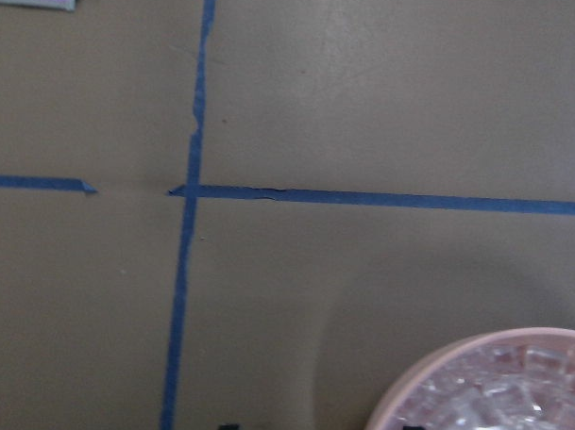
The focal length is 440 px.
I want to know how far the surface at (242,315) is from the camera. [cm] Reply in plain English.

Looks like 32.8 centimeters.

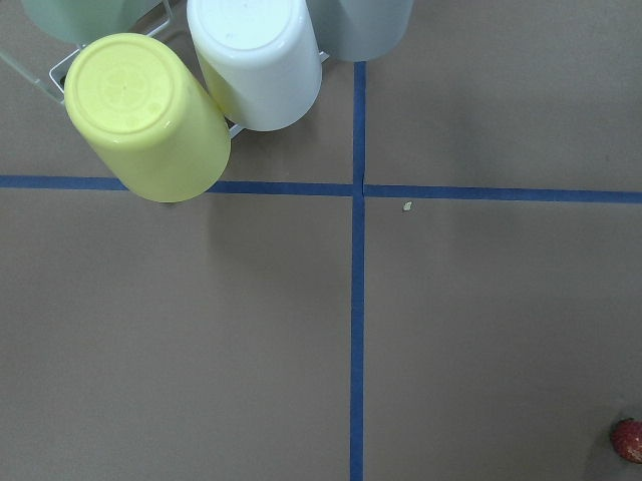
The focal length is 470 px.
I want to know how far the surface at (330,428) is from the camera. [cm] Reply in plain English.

Looks like 34.9 centimeters.

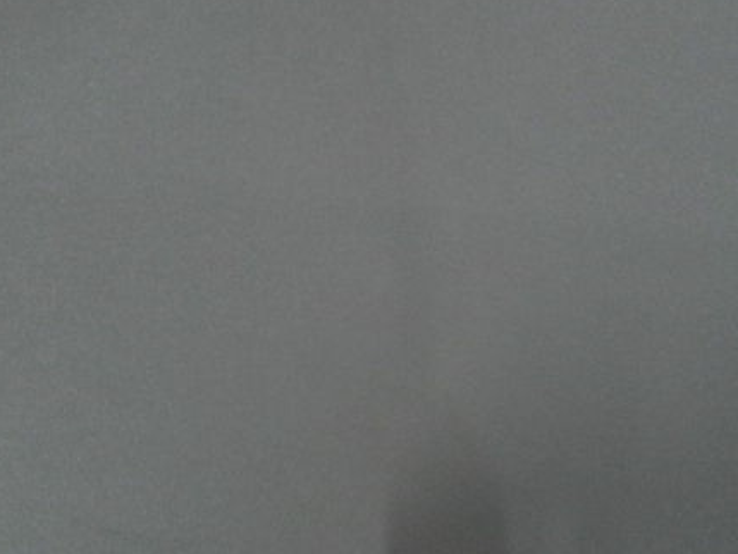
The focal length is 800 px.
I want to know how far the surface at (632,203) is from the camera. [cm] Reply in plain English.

Looks like 16.1 centimeters.

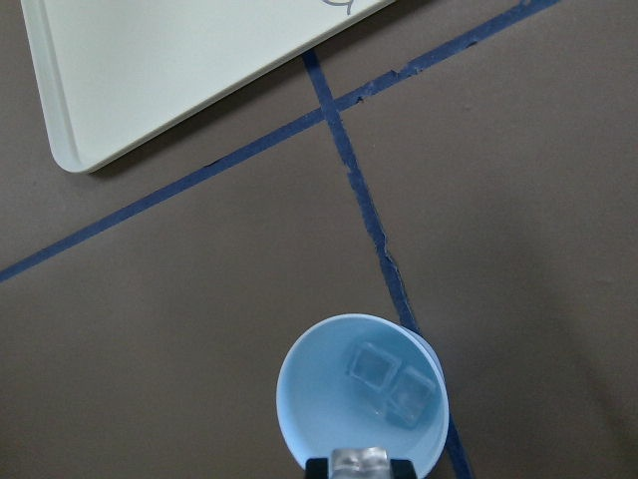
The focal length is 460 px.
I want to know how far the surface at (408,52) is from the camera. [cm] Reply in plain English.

Looks like 29.9 centimeters.

